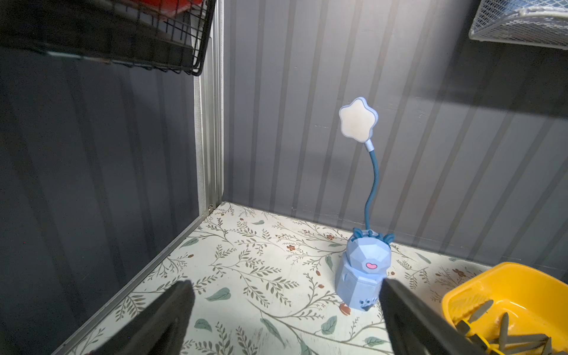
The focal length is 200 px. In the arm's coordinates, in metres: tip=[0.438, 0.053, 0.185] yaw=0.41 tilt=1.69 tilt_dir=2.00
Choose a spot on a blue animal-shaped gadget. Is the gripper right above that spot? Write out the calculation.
Blue animal-shaped gadget: pixel (365, 259)
Where the gripper would land: below the image
Error right in the image ≈ 0.113 m
Error up in the image ≈ 0.129 m
Image right, in the arm's axes = (cos(yaw), sin(yaw)) = (cos(0.41), sin(0.41)) = (0.917, 0.399)
Image up, in the arm's axes = (-sin(yaw), cos(yaw)) = (-0.399, 0.917)
Move = error right * image right + error up * image up = 0.113 * (0.917, 0.399) + 0.129 * (-0.399, 0.917) = (0.052, 0.163) m
Target = tip + move = (0.438, 0.053) + (0.052, 0.163) = (0.490, 0.216) m
Distance to move = sqrt(0.052^2 + 0.163^2) = 0.171 m
Lined up (within 0.02 m)? 0.171 >= 0.02, so no
